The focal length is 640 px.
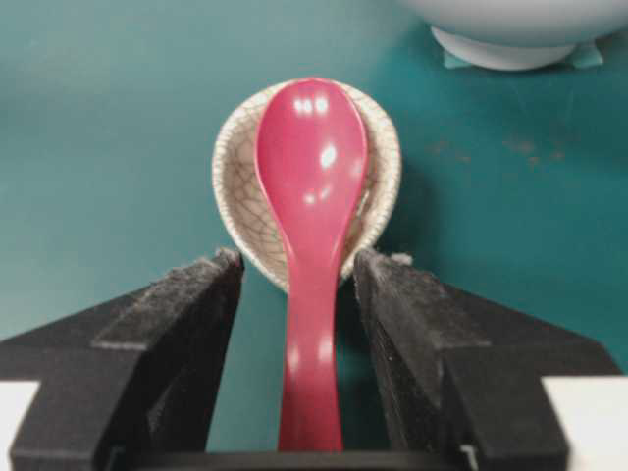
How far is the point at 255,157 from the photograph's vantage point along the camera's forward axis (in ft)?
0.735

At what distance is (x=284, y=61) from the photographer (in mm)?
290

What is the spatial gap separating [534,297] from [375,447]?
7.5 cm

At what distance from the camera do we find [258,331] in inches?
8.60

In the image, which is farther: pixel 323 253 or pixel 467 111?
pixel 467 111

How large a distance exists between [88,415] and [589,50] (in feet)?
0.889

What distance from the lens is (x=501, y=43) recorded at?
237mm

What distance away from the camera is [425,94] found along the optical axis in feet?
0.889

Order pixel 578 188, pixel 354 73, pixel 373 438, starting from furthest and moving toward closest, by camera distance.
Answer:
pixel 354 73, pixel 578 188, pixel 373 438

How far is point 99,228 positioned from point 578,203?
0.593 feet

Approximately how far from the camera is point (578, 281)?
8.60 inches

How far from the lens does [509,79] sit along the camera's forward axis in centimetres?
27.3

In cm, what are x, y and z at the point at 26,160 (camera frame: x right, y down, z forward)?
(-11.8, -3.6, 26.6)

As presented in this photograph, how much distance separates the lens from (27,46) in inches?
12.11

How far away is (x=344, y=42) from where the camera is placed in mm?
294

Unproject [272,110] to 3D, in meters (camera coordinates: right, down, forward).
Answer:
(-0.013, -0.049, 0.230)

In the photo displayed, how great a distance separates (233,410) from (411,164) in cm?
11.6

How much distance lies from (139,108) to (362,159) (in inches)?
4.56

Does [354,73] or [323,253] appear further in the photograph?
[354,73]

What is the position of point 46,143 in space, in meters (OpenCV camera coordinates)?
(-0.112, -0.043, 0.271)

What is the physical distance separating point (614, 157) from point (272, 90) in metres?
0.134

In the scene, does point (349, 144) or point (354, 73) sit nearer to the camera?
point (349, 144)

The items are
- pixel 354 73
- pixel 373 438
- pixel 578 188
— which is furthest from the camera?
pixel 354 73
